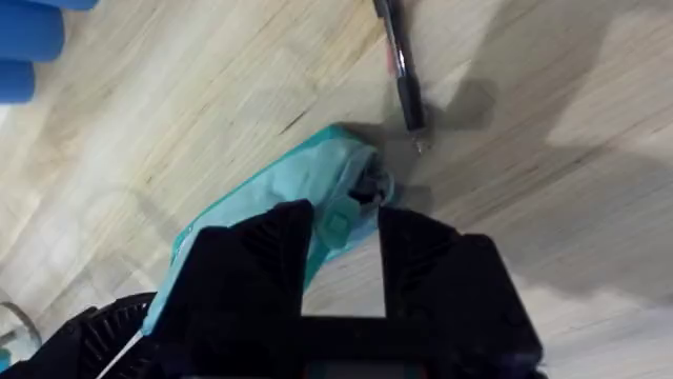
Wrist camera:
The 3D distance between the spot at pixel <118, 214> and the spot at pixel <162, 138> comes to 12.1 centimeters.
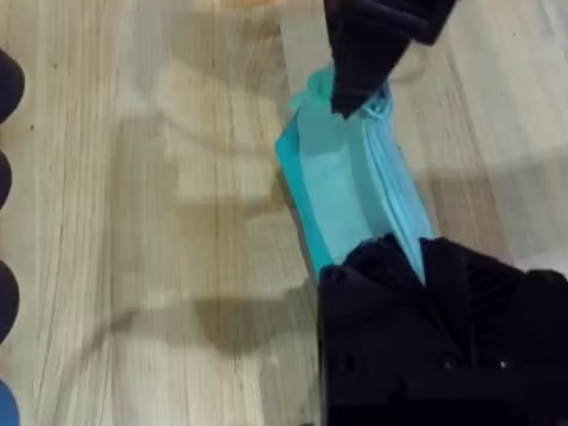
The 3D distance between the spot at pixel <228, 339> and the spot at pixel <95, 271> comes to 10.1 centimeters.
